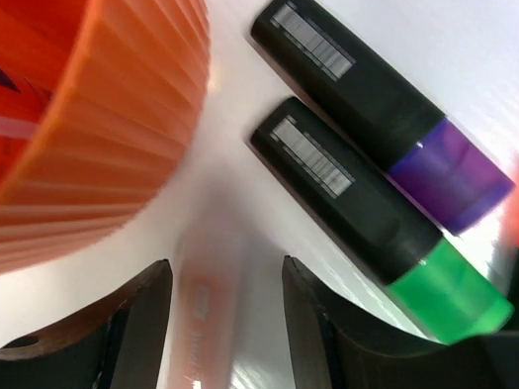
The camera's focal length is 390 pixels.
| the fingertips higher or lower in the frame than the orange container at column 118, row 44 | Lower |
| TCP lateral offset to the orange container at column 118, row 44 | Left: 1.7 centimeters |
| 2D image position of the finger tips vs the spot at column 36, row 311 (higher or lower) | Higher |
